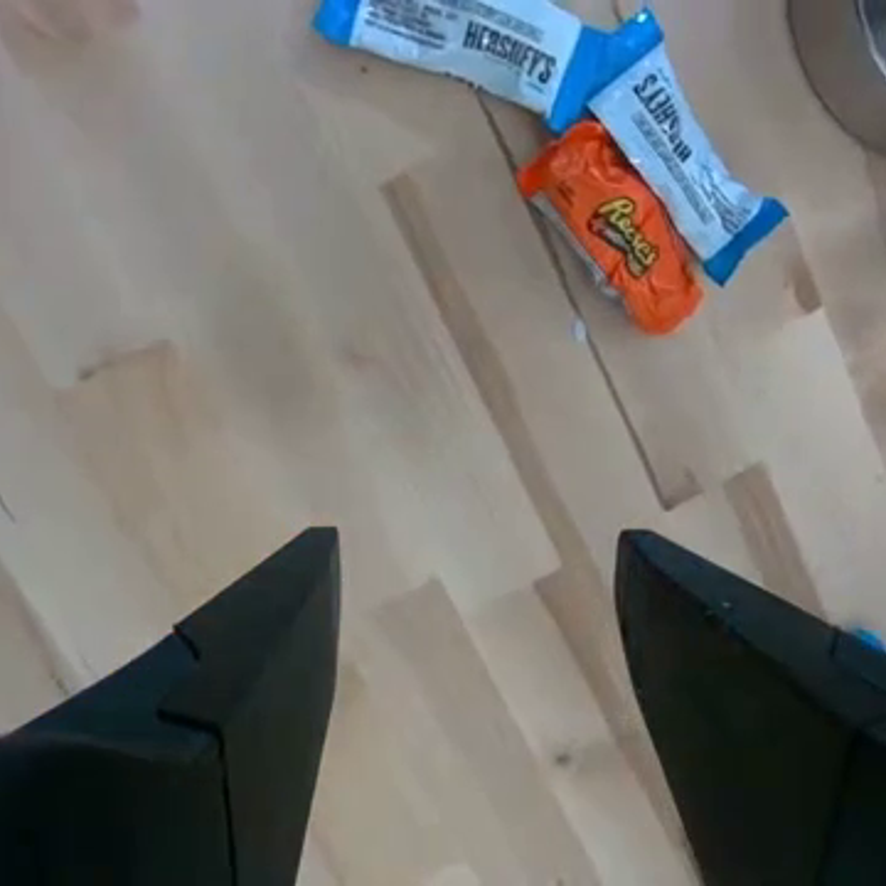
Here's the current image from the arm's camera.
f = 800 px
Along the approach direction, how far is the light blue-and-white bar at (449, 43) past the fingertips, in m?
0.184 m
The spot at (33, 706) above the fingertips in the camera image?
no
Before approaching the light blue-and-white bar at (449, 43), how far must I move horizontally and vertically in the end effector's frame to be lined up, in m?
0.003 m left, then 0.084 m up
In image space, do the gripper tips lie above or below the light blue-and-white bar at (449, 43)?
below
